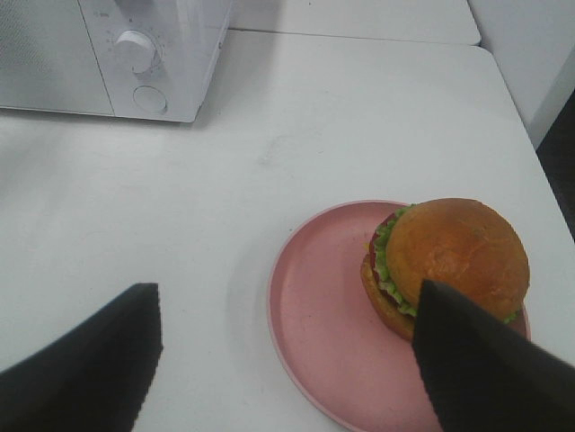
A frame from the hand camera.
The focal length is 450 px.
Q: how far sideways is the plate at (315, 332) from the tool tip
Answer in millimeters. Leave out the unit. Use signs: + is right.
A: 27
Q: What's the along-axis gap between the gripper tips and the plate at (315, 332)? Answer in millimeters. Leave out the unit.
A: 203
